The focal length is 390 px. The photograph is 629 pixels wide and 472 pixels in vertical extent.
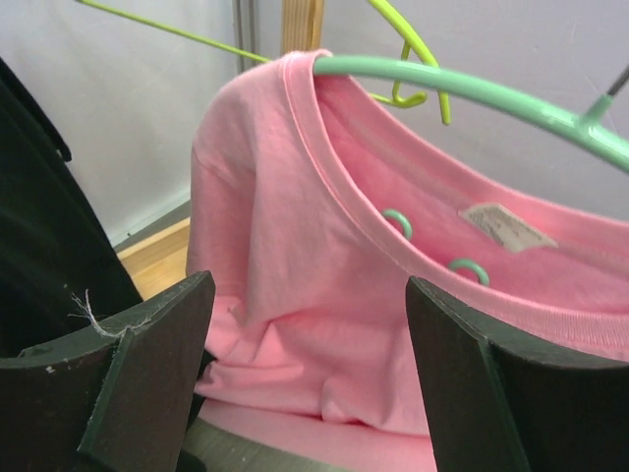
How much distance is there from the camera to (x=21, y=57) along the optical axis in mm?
448

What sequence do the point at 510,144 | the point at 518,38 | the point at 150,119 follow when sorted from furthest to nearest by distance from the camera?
the point at 150,119
the point at 510,144
the point at 518,38

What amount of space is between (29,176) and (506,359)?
331 millimetres

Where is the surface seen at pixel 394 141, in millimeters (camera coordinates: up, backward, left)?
(49, -196, -41)

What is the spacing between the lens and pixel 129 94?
57.6cm

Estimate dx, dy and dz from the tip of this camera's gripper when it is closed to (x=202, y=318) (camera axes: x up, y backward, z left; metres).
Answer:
(-0.011, 0.014, 0.037)

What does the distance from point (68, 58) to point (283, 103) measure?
0.435 m

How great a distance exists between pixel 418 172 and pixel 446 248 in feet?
0.151

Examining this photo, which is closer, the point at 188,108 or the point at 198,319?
the point at 198,319

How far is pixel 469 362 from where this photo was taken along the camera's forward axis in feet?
0.293

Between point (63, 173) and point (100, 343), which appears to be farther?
point (63, 173)

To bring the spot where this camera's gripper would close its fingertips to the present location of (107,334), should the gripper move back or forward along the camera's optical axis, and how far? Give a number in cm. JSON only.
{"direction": "back", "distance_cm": 6.5}

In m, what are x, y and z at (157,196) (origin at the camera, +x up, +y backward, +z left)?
(0.079, -0.732, 0.299)

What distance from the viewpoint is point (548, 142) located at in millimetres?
455

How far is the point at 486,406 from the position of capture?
0.080 metres

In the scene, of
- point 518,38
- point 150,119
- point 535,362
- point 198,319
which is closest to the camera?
point 535,362

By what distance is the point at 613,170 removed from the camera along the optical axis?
427mm

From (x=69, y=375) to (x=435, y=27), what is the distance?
52.5 cm

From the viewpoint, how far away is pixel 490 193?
177 millimetres

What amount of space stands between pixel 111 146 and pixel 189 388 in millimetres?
585

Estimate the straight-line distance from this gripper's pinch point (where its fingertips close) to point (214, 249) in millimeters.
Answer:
181

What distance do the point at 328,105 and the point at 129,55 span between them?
0.473m

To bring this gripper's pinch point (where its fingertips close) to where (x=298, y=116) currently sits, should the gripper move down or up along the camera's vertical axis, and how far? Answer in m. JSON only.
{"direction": "up", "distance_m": 0.082}

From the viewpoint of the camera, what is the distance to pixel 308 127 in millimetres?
206

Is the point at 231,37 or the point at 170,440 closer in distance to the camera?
the point at 170,440

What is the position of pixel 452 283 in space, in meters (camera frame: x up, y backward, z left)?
(-0.023, -0.189, -0.068)

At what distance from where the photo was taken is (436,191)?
19.8 centimetres
